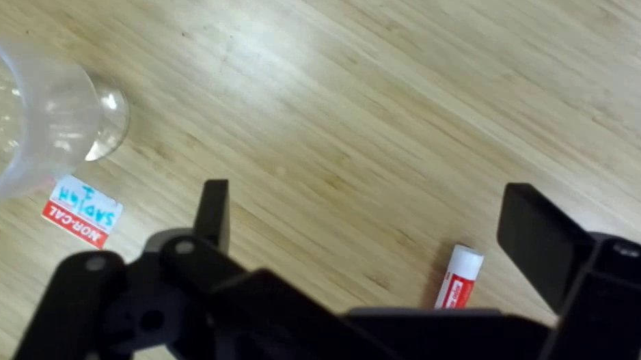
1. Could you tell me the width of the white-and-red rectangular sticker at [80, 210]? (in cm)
5
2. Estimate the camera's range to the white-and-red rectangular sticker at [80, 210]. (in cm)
36
